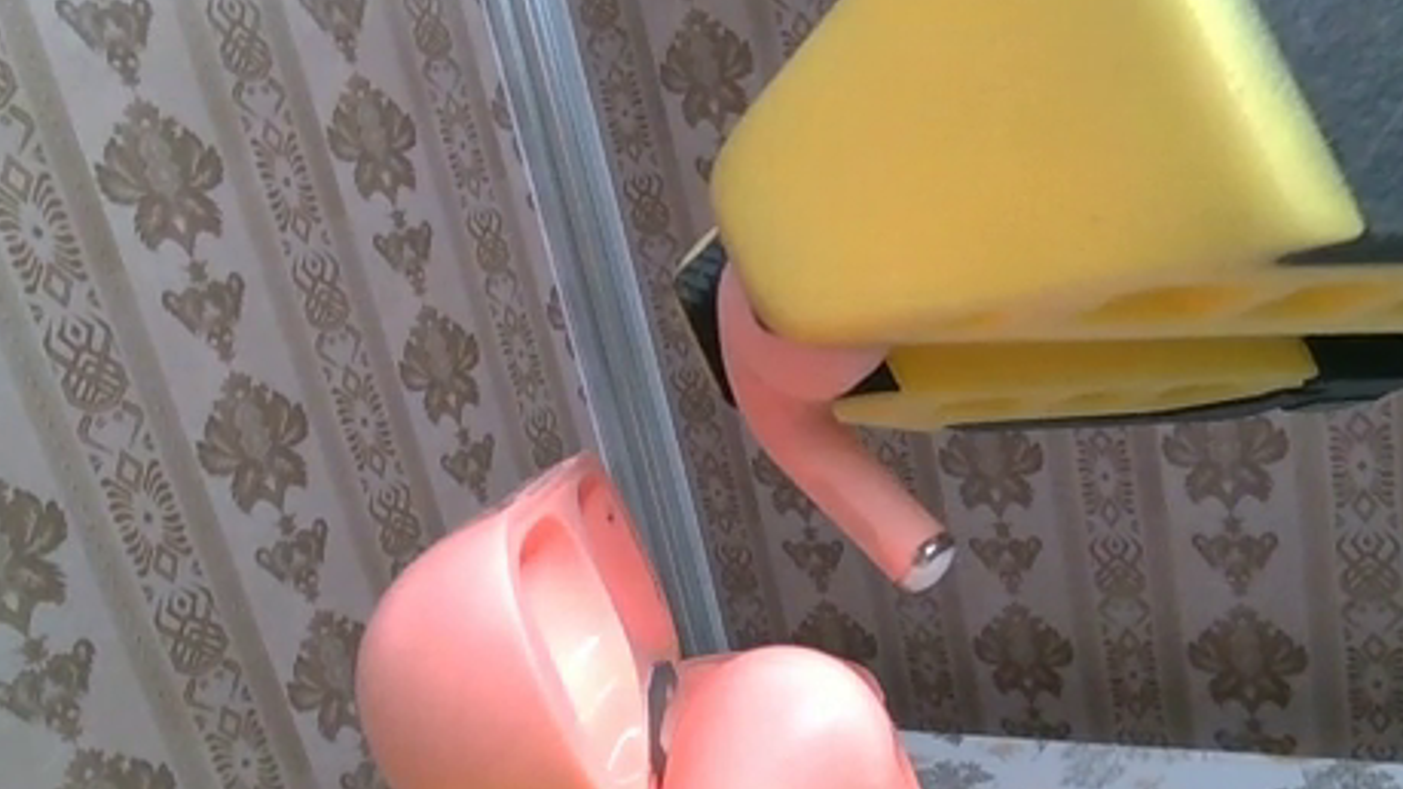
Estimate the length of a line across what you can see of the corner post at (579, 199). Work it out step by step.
Actual size ≈ 5.4 cm
Opposite edges: (540, 210), (617, 190)
Size in pixels = √((617 − 540)² + (210 − 190)²) = 80 px
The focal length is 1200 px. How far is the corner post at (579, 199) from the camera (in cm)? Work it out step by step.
Distance from the camera = focal length × actual size / size in pixels = 1200 × 5.4 / 80 = 81.0 cm
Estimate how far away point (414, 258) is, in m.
0.710
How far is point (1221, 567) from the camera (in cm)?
70.7
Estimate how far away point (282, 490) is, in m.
0.626
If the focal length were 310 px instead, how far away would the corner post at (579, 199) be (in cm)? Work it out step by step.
Distance from the camera = focal length × actual size / size in pixels = 310 × 5.4 / 80 = 20.9 cm
